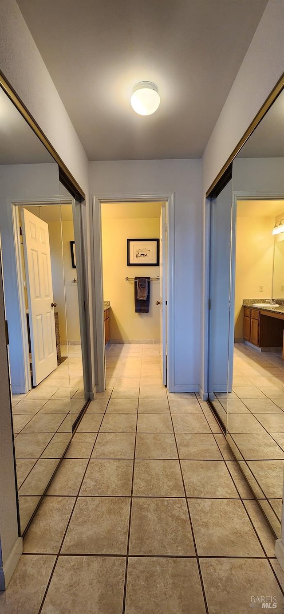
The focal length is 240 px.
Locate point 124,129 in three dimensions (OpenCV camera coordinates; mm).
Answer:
(-140, -1386, 1865)

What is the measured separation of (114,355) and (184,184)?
2815 mm

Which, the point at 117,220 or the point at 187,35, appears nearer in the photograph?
the point at 187,35

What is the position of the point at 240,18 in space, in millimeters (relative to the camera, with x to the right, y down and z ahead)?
(462, -1351, 1119)

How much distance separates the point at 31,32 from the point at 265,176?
4.43ft

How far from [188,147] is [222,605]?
2.82 metres

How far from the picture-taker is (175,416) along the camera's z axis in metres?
2.10

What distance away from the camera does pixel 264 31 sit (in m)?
1.09

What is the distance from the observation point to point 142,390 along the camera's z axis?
267 centimetres

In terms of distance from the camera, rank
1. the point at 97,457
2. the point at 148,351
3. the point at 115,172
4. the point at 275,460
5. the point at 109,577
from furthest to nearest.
the point at 148,351
the point at 115,172
the point at 97,457
the point at 275,460
the point at 109,577

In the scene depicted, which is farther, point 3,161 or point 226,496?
point 226,496

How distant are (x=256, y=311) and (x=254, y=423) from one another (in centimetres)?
68

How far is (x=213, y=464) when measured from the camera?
1521mm

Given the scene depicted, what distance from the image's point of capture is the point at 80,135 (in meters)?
1.97

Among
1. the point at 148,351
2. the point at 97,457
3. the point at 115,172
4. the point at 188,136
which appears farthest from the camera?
the point at 148,351

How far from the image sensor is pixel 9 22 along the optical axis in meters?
1.00

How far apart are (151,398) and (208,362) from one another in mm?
695

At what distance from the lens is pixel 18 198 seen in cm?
107

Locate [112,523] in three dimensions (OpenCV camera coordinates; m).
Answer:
(-0.14, 1.05, 1.16)

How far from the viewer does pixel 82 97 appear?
1572 millimetres

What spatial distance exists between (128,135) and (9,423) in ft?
7.04

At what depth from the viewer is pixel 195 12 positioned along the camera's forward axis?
1.11m

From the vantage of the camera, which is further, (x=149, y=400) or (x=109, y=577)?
(x=149, y=400)
